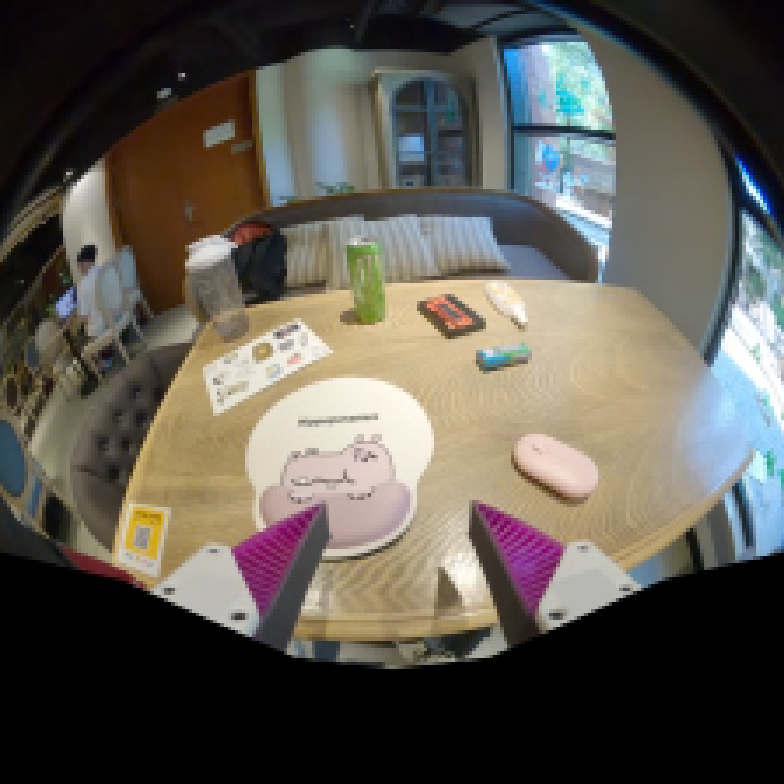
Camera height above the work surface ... 11 in
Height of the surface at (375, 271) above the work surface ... 4 in
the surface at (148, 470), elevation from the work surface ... 0 in
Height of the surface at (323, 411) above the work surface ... 0 in
